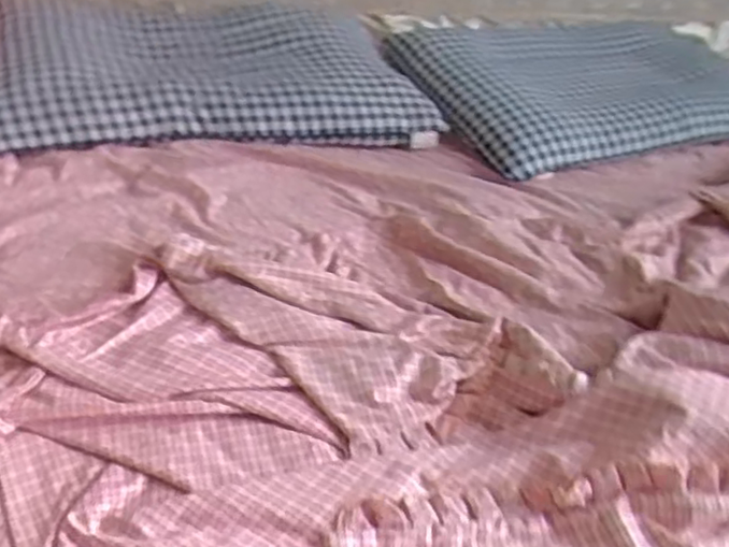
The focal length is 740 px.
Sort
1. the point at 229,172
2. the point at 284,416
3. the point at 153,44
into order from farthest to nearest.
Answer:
the point at 153,44
the point at 229,172
the point at 284,416

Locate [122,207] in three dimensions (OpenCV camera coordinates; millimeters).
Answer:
(-310, -84, 966)

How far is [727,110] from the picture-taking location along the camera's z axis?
1.306 m

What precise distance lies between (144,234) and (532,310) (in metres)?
0.488

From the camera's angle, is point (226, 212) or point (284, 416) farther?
point (226, 212)

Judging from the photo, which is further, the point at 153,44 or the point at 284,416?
the point at 153,44

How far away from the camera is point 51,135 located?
1061mm

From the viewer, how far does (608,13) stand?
67.62 inches

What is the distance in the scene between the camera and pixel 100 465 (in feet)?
2.047

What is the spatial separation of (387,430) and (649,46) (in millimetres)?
1144

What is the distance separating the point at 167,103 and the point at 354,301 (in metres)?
0.515

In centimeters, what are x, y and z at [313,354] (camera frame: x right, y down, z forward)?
(-5.1, 8.1, 75.0)

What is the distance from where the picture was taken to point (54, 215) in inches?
36.59

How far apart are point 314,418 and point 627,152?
81.1 centimetres

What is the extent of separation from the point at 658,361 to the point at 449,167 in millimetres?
550

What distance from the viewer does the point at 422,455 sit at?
66.0 centimetres

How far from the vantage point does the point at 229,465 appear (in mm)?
630

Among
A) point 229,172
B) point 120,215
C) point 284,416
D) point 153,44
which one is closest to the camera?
point 284,416

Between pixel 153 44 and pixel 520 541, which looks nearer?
pixel 520 541

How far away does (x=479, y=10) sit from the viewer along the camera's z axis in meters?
1.777

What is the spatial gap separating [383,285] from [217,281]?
0.200m

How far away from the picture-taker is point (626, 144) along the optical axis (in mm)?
1246

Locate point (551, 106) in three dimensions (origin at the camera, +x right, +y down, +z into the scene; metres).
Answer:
(0.314, -0.281, 1.248)
